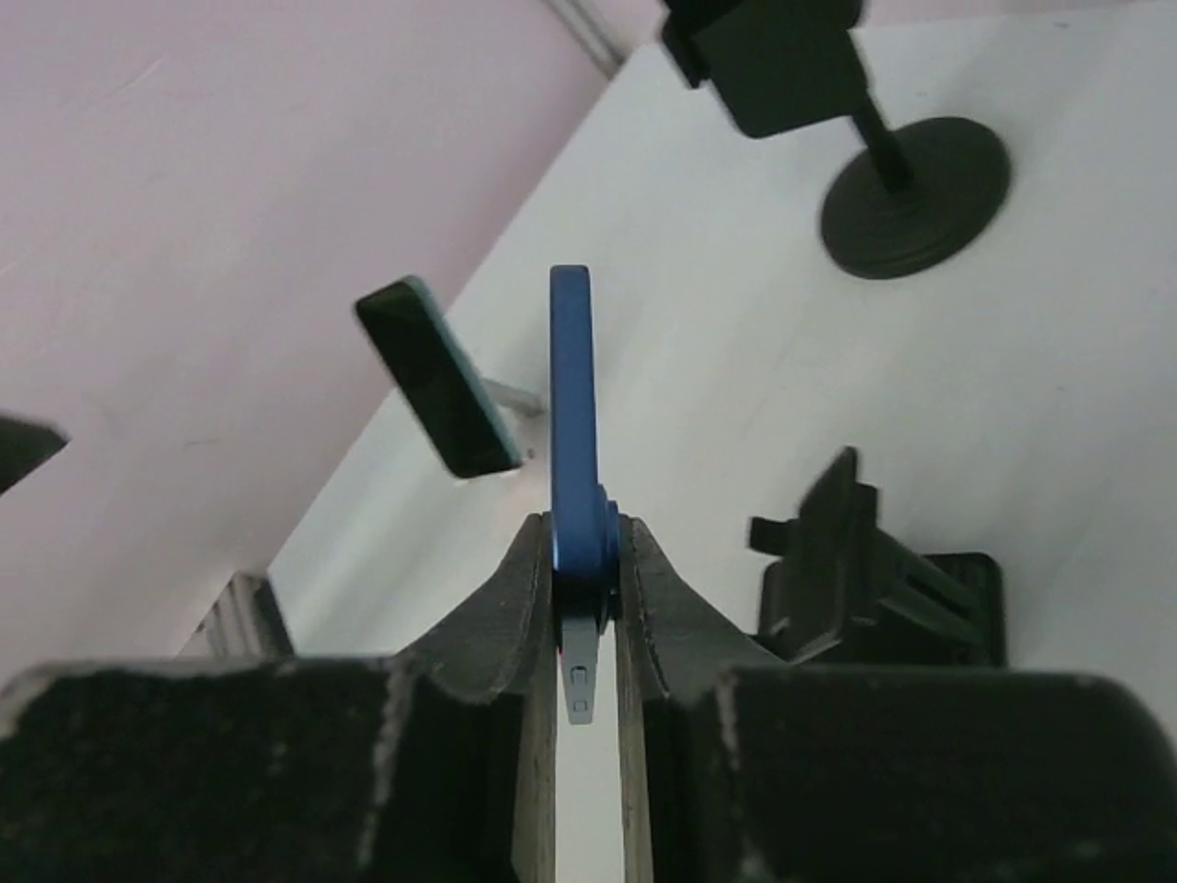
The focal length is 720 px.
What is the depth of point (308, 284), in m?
0.75
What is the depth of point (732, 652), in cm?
7.9
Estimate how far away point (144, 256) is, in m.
0.66
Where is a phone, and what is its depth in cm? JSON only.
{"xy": [401, 321], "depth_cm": 46.9}
